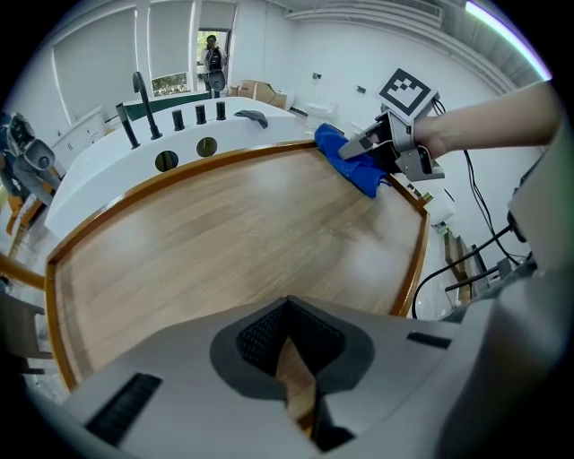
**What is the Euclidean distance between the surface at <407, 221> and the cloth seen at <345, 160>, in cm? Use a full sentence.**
Taking depth into account, the surface at <407, 221> and the cloth seen at <345, 160> are 17.3 cm apart.

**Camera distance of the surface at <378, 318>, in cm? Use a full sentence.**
In this image, the depth of the surface at <378, 318> is roughly 6.3 cm.

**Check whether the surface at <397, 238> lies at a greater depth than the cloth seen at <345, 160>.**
Nope

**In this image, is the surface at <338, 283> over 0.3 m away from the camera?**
Nope

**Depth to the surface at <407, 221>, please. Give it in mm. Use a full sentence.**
Looking through the camera, the surface at <407, 221> is about 215 mm away.

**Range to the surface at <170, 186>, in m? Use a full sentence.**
In camera coordinates, the surface at <170, 186> has a depth of 0.134 m.

